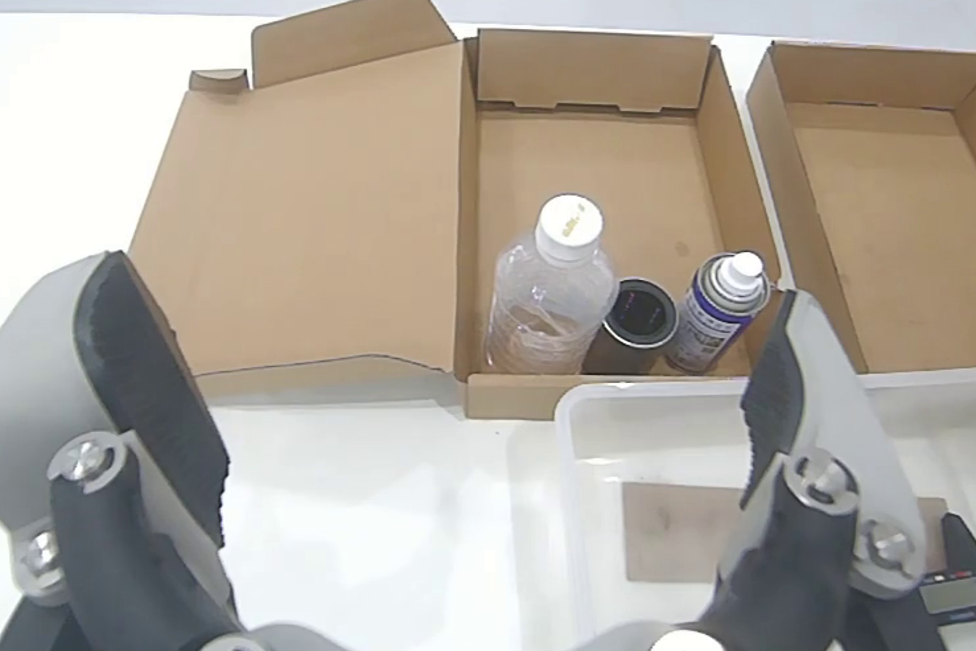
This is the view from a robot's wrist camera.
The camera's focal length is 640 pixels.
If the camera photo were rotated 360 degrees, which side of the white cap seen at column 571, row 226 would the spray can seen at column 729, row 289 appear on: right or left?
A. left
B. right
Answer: B
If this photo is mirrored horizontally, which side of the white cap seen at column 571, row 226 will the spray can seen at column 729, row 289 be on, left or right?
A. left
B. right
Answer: A
